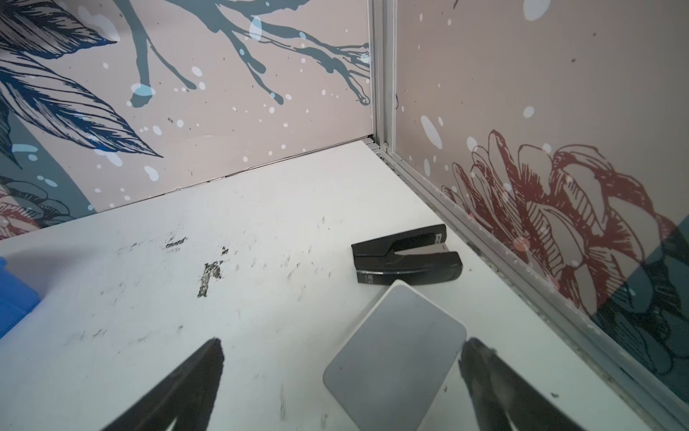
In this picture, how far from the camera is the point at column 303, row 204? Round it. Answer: ~14 inches
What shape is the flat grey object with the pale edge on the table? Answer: It is a rectangle with rounded corners.
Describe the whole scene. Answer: A white, scuffed tabletop holds a black stapler and a flat grey object with a pale edge, with part of something blue at the left. Behind it are panels decorated with leaves, branches and large flowers. Two dark, blurry gripper fingers reach in from the bottom.
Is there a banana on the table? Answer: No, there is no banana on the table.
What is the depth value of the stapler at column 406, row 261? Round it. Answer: ~9 inches
